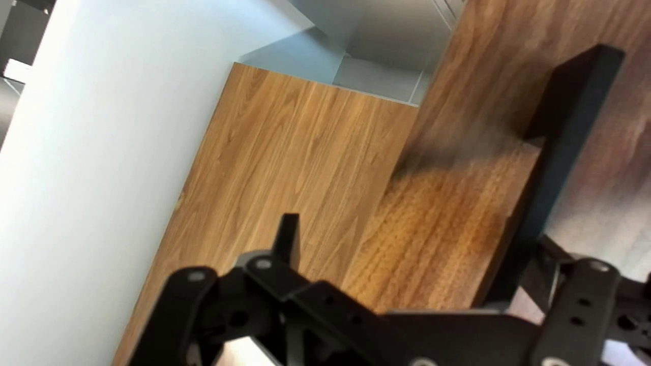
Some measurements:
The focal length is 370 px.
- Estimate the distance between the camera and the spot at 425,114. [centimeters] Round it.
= 19
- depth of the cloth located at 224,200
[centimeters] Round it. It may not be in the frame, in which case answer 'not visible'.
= not visible
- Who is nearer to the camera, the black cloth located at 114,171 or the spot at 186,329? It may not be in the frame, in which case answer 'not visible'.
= not visible
